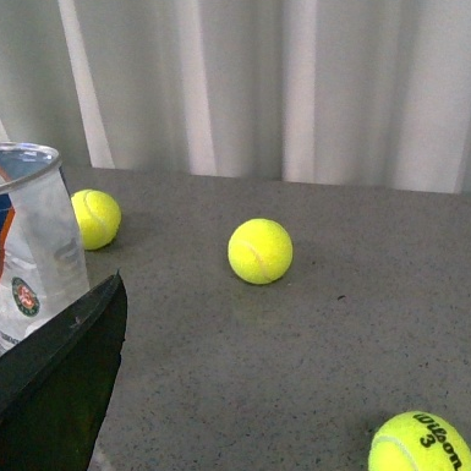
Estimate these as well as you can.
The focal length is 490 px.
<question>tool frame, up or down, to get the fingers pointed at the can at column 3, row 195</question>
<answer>down</answer>
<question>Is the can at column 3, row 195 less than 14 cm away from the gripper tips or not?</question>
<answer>no</answer>
